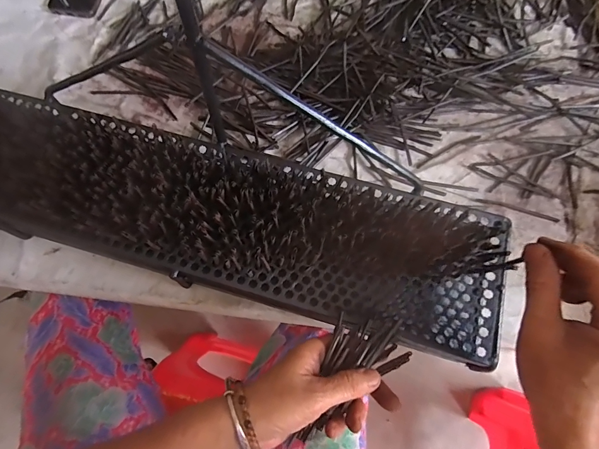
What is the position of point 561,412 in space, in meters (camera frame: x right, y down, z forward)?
(0.169, 0.122, 0.252)

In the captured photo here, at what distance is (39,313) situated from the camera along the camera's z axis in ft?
1.473

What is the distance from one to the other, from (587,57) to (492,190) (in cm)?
26.3

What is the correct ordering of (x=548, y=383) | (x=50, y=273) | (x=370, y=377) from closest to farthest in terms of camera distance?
1. (x=548, y=383)
2. (x=370, y=377)
3. (x=50, y=273)

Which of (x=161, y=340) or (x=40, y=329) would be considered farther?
(x=161, y=340)

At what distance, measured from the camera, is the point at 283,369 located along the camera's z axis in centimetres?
28.3

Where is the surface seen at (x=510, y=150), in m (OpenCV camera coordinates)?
(0.269, -0.095, 0.491)

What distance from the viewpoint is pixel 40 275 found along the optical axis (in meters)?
0.389

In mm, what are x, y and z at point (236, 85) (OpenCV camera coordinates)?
(-91, -197, 497)

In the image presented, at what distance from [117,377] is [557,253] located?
479mm

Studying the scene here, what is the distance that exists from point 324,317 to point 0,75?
572 millimetres

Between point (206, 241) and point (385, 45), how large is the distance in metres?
0.384

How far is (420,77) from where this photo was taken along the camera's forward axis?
0.499m

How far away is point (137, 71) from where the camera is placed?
0.491 meters

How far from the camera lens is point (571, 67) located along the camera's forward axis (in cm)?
53.5

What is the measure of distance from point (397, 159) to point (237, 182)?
0.238m

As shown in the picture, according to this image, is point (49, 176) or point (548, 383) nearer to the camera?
point (548, 383)

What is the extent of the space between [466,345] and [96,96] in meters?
0.541

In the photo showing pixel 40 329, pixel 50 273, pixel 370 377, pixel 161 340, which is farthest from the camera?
pixel 161 340

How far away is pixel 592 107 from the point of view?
516 mm

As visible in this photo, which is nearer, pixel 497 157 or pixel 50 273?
pixel 50 273

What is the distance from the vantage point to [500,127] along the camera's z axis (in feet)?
1.647

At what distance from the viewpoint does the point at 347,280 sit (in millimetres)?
341
